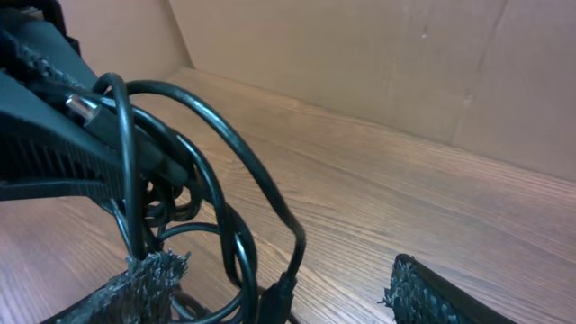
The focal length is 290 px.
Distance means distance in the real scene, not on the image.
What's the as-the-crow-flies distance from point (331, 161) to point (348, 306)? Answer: Close to 29.3cm.
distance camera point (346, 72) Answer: 65.2cm or so.
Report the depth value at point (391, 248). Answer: Looks like 48.8cm.
